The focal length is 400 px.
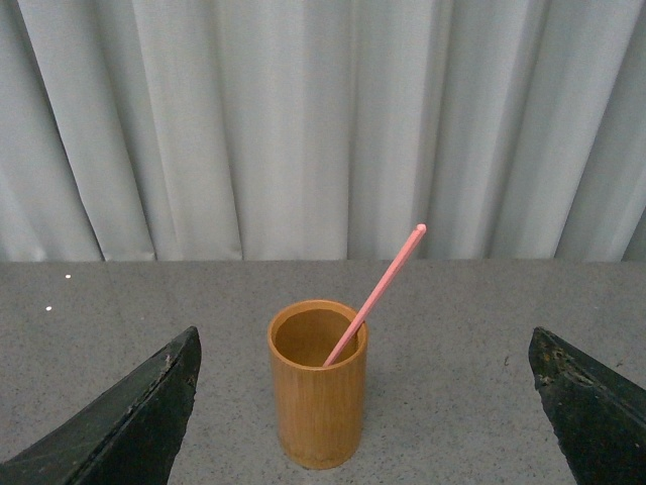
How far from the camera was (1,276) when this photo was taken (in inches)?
23.82

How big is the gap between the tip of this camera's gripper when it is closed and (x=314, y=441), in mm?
272

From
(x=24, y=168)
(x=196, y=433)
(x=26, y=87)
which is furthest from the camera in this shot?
(x=24, y=168)

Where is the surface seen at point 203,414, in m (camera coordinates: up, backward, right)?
(-0.168, -0.402, -0.121)

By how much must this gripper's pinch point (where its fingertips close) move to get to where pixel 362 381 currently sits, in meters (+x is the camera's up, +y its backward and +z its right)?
(-0.087, -0.228, 0.024)

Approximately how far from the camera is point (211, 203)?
1.950 ft

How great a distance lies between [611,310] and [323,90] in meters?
0.490

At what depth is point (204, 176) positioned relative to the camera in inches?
22.41

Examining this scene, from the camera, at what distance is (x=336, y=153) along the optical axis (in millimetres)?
571

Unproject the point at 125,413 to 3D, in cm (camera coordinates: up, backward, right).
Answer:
(-2.9, -6.9, -3.4)

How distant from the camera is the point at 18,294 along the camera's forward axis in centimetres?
57.0

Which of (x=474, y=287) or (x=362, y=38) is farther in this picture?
(x=474, y=287)

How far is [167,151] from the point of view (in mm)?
543

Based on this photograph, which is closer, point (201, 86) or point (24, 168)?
point (201, 86)

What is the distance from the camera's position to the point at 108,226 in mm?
607

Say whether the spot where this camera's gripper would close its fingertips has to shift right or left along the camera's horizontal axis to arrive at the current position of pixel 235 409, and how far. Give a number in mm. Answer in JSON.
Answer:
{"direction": "left", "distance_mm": 97}

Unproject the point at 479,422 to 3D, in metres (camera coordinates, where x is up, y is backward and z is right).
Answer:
(-0.173, -0.394, 0.155)

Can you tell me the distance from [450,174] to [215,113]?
0.365 metres

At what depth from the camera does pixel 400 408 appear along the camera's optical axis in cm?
40.8

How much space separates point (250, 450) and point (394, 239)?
394 millimetres

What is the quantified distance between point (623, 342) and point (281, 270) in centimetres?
46.2

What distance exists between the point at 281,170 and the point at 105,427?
0.537 metres

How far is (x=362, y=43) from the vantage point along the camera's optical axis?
0.531 meters

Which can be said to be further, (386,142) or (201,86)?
(386,142)

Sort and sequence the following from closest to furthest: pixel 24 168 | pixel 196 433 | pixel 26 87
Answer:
pixel 196 433 → pixel 26 87 → pixel 24 168

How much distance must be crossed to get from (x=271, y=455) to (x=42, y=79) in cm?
53.7

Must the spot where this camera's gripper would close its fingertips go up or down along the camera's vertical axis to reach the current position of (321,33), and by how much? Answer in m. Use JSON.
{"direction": "up", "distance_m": 0.283}
